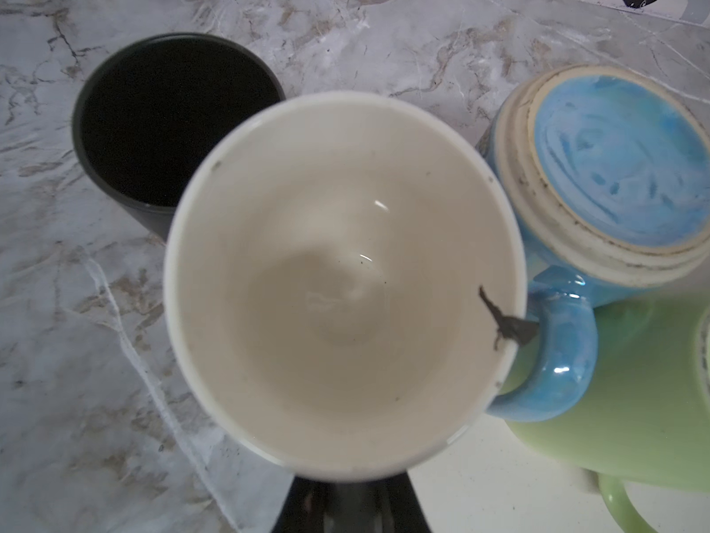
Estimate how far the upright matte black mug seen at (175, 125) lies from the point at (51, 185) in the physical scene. About 12.7 cm.
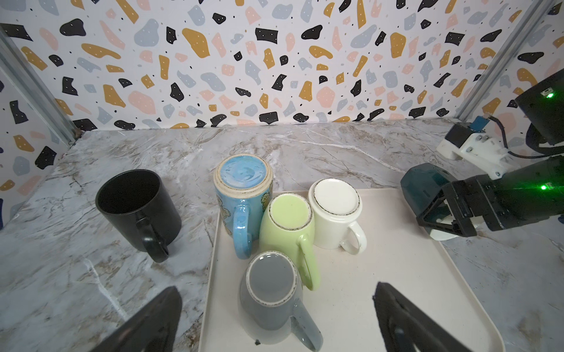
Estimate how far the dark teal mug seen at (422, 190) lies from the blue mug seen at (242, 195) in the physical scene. About 28.9 cm.
